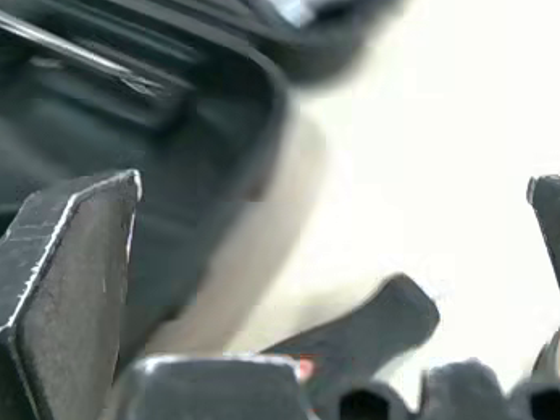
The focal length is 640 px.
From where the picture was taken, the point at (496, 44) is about 0.246 metres away.
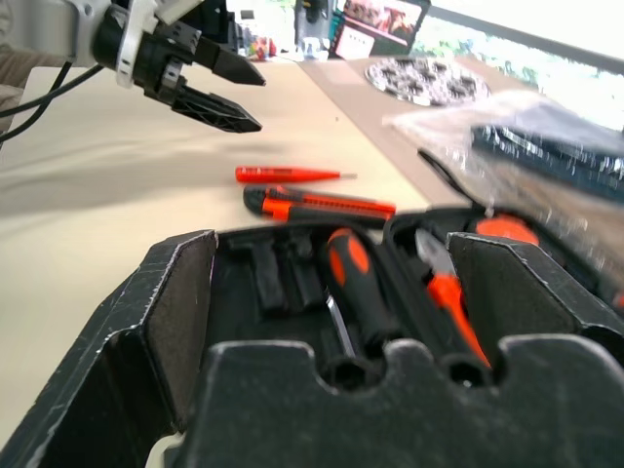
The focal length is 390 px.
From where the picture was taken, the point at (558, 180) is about 0.380 metres away.
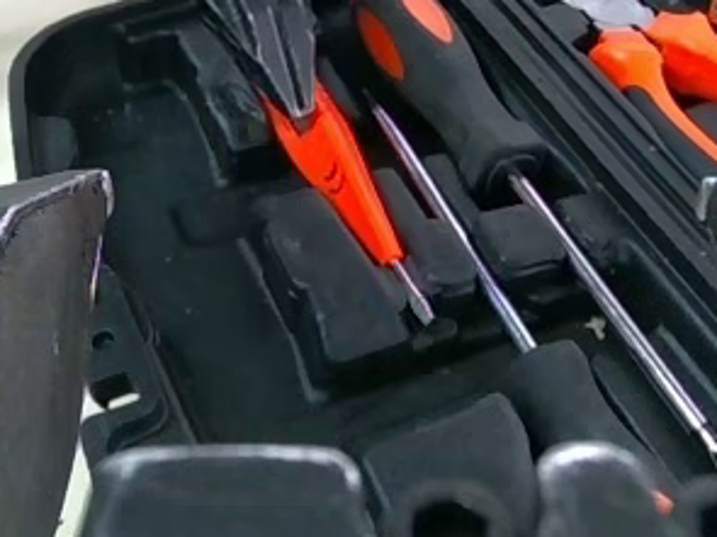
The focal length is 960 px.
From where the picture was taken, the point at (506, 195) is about 0.253 metres away.
